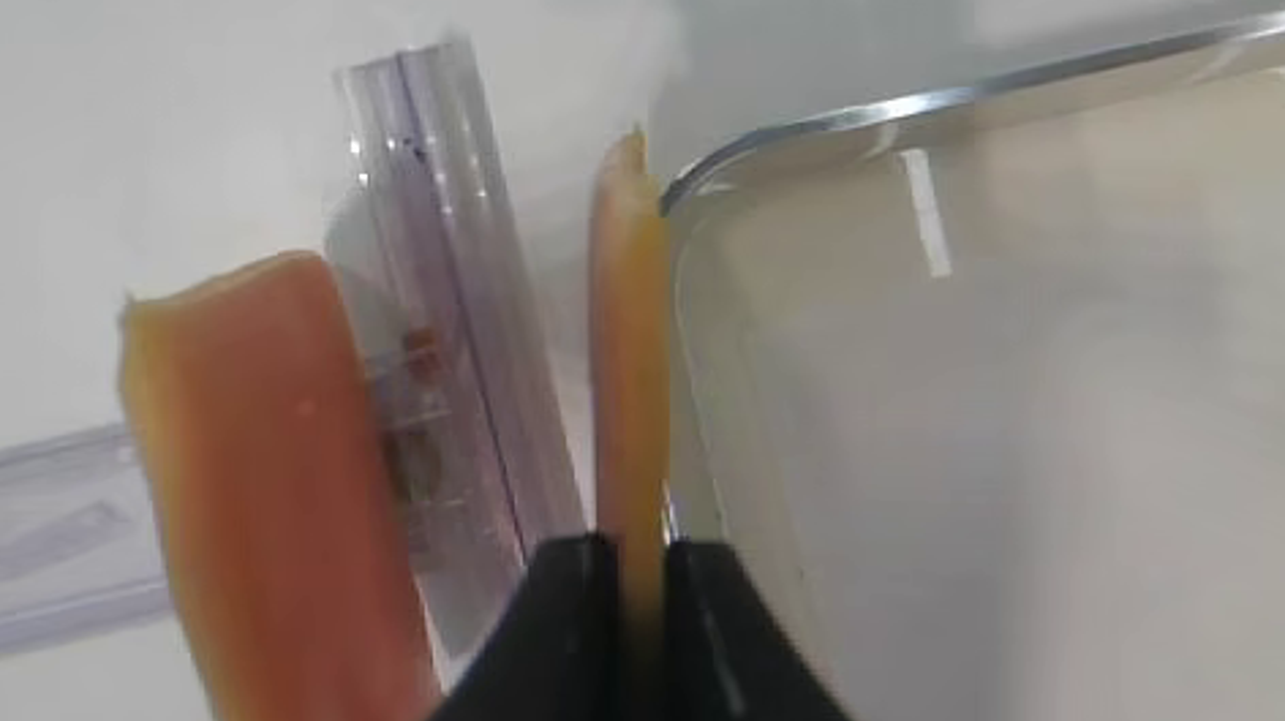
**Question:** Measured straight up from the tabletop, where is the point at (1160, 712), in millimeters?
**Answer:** 0 millimetres

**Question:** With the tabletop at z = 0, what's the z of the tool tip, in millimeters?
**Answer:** 110 millimetres

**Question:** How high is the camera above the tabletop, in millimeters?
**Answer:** 223 millimetres

